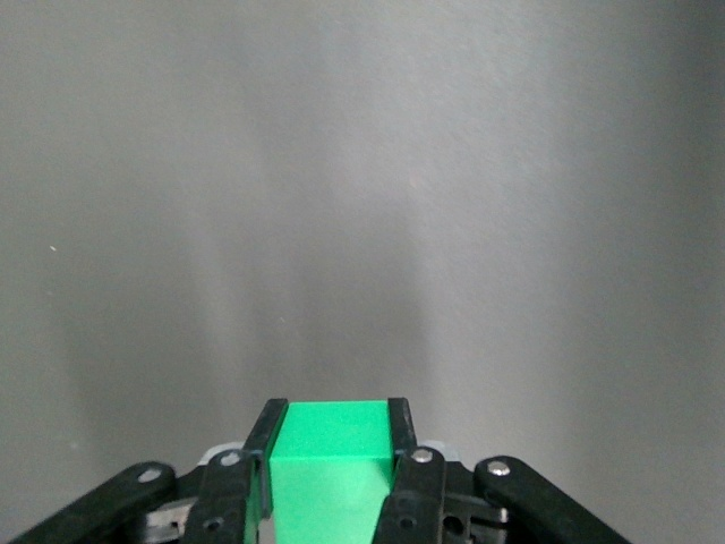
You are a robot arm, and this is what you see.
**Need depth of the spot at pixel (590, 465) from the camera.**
Close to 308 mm.

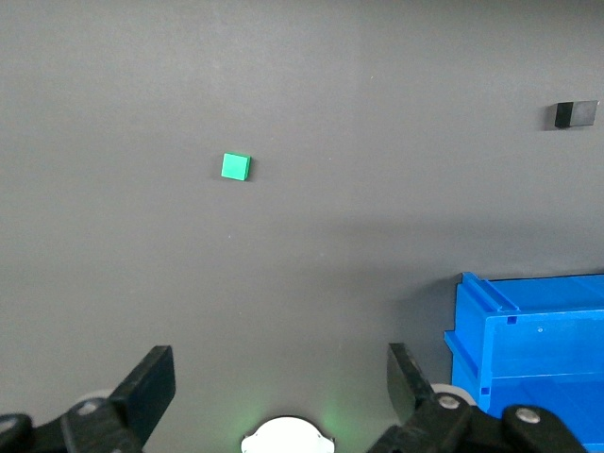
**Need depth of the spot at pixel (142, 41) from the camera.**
Close to 534 mm.

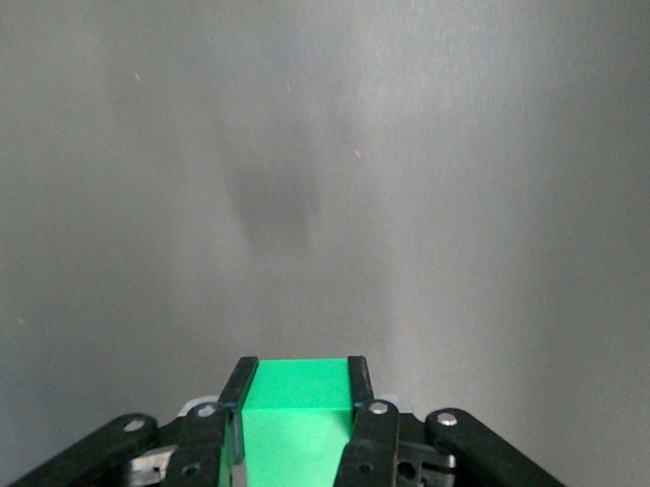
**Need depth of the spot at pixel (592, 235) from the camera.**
Close to 232 mm.

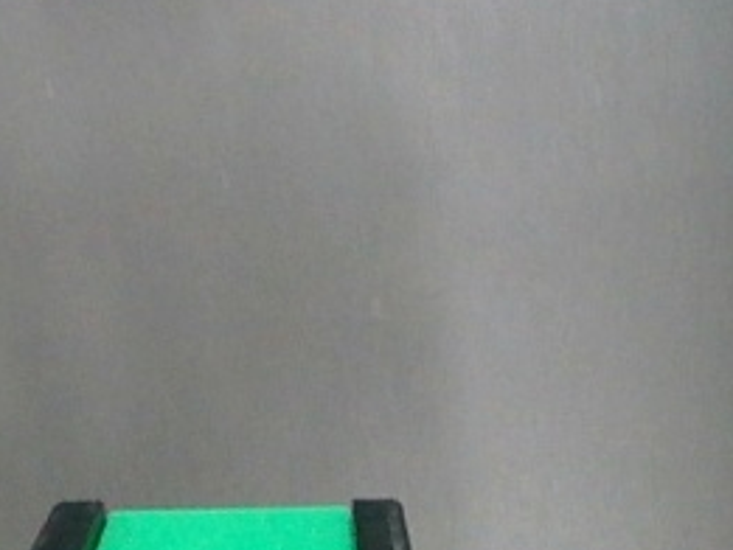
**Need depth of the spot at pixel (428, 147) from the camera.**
Close to 285 mm.

